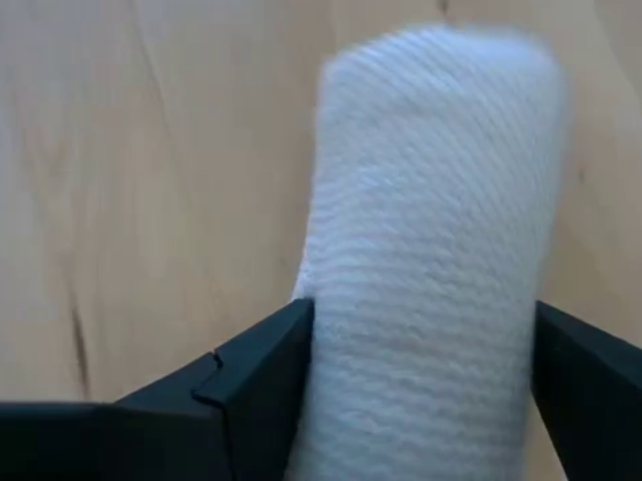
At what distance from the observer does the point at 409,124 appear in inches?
3.78

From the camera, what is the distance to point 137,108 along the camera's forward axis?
14.4cm

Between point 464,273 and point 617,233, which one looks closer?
point 464,273

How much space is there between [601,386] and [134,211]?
0.425 feet

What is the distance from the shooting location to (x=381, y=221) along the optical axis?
0.311 feet

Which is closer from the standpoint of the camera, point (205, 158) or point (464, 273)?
point (464, 273)

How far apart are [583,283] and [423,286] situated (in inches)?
2.60

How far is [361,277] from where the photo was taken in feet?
0.309

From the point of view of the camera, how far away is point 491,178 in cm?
9.3

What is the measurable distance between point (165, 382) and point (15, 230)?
0.340 feet

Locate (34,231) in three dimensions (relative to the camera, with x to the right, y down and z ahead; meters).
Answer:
(-0.087, -0.003, 0.140)

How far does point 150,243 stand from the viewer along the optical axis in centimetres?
13.6

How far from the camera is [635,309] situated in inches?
4.71

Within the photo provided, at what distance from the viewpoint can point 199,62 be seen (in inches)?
5.74

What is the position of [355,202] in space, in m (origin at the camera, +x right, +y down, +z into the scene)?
(0.008, -0.009, 0.099)

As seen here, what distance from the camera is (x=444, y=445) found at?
0.275 feet

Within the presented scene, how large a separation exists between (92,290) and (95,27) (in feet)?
0.288

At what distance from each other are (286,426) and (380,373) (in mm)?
21

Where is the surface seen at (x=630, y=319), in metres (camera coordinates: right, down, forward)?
(0.092, 0.024, 0.119)

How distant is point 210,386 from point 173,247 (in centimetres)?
7.8

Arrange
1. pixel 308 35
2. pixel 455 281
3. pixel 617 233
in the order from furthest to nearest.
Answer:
pixel 308 35, pixel 617 233, pixel 455 281

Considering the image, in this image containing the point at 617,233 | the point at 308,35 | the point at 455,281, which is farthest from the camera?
the point at 308,35

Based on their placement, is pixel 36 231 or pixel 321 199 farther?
pixel 36 231
